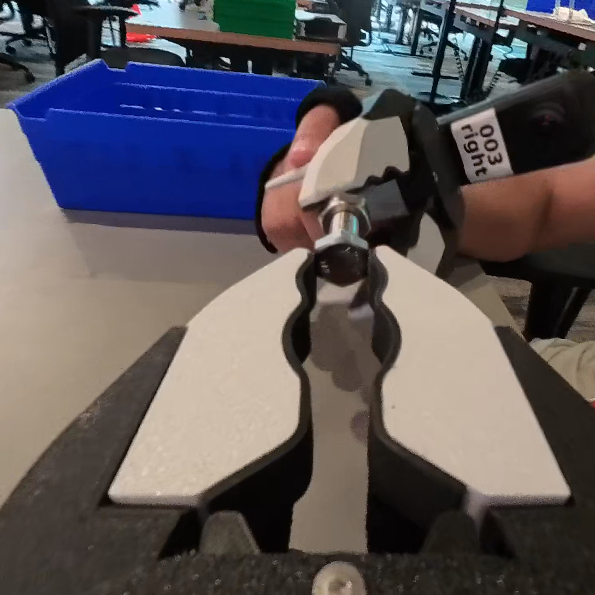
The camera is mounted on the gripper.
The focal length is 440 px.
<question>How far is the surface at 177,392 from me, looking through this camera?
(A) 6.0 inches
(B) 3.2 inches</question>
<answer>(B)</answer>
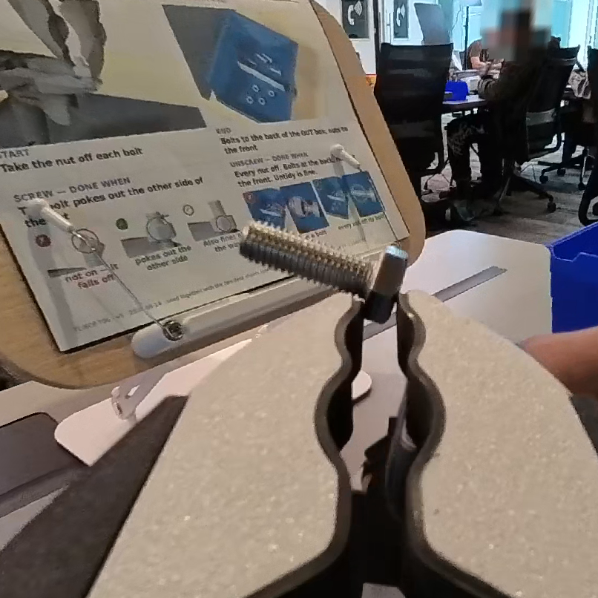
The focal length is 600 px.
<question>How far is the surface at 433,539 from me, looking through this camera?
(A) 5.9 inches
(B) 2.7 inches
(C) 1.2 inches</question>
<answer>(B)</answer>
